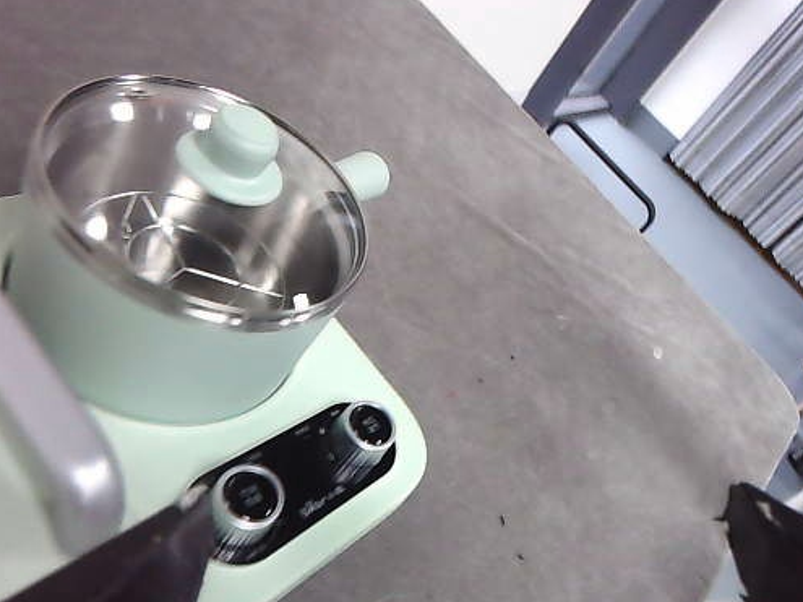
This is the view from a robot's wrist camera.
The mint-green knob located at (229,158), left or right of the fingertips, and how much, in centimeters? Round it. left 11
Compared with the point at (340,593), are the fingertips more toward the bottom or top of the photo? top
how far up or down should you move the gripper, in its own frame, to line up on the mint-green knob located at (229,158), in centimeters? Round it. up 3
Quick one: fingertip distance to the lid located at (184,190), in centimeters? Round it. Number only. 28
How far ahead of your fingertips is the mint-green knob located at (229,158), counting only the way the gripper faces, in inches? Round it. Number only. 9
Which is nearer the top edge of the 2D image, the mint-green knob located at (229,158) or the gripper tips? the mint-green knob located at (229,158)
